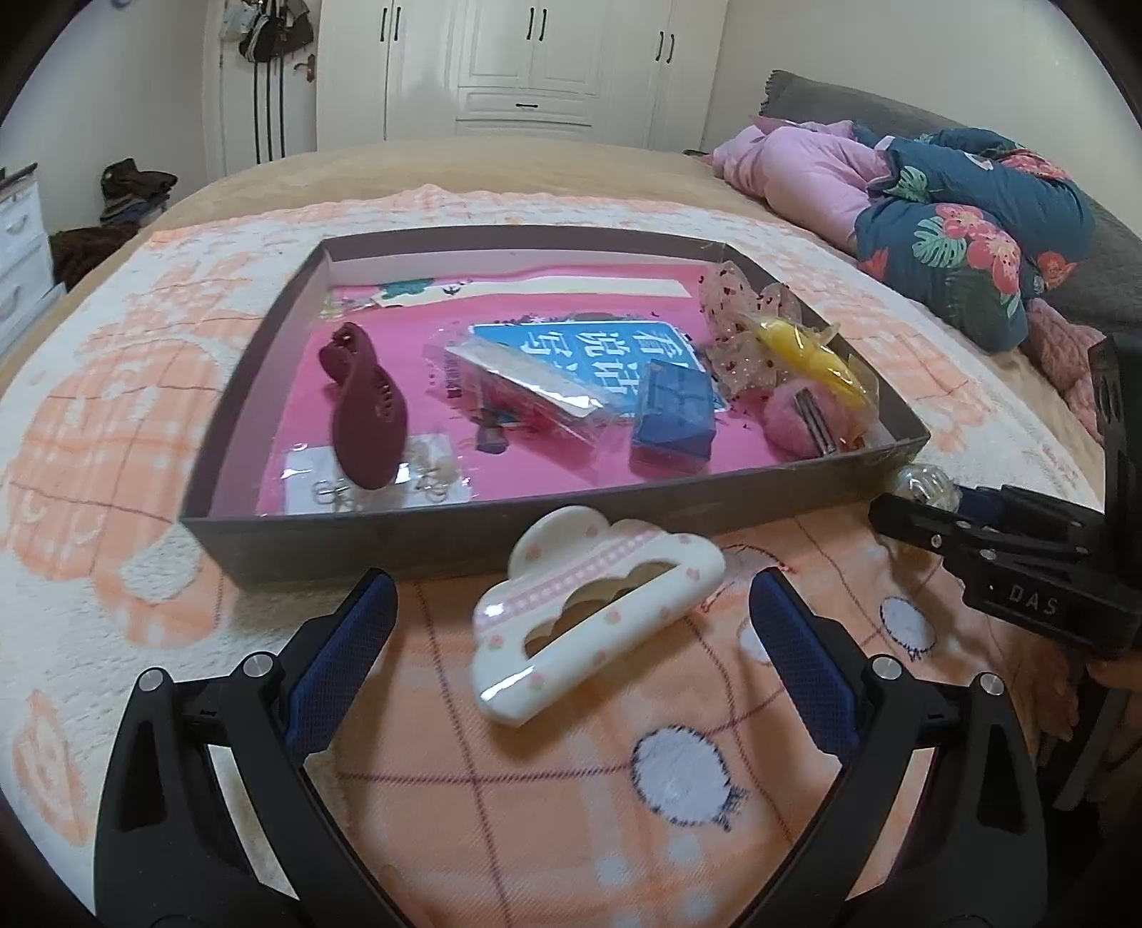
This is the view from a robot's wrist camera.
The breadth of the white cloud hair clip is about 38 mm.
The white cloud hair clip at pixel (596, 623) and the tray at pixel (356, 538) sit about 65 mm from each other.
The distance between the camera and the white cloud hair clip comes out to 99 mm.
